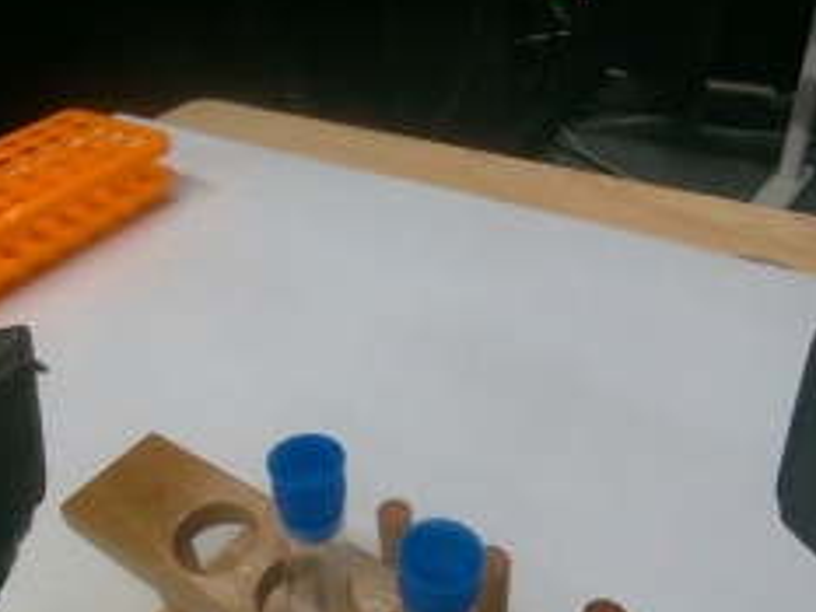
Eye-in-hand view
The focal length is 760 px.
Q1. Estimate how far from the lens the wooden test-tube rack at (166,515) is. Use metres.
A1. 0.201 metres

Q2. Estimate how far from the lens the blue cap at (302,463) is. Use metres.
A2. 0.157 metres

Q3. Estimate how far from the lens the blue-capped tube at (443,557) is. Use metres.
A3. 0.140 metres

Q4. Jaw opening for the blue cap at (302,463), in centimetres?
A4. 1.4 centimetres

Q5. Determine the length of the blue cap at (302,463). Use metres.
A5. 0.022 metres

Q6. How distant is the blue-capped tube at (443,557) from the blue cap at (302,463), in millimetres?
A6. 35 millimetres

